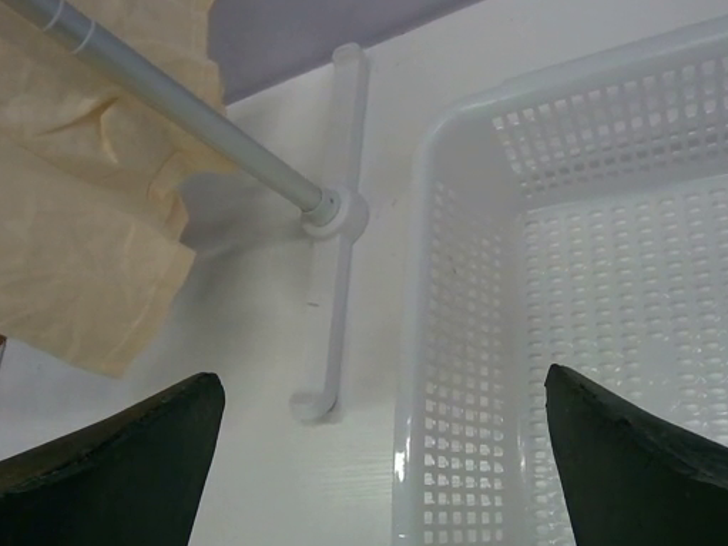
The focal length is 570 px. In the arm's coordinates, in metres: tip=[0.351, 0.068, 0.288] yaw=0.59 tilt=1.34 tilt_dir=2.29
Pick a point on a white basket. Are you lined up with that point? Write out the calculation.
White basket: pixel (631, 218)
Going straight down, the gripper lands at: (584, 487)
Offset right in the image ≈ 0.059 m
Offset up in the image ≈ 0.175 m
Image right, in the arm's axes = (cos(yaw), sin(yaw)) = (cos(0.59), sin(0.59)) = (0.831, 0.556)
Image up, in the arm's axes = (-sin(yaw), cos(yaw)) = (-0.556, 0.831)
Move = offset right * image right + offset up * image up = 0.059 * (0.831, 0.556) + 0.175 * (-0.556, 0.831) = (-0.048, 0.178) m
New position = tip + move = (0.351, 0.068) + (-0.048, 0.178) = (0.303, 0.246) m
Distance to move = sqrt((-0.048)^2 + 0.178^2) = 0.184 m
Lined up (within 0.02 m)? 0.184 >= 0.02, so no
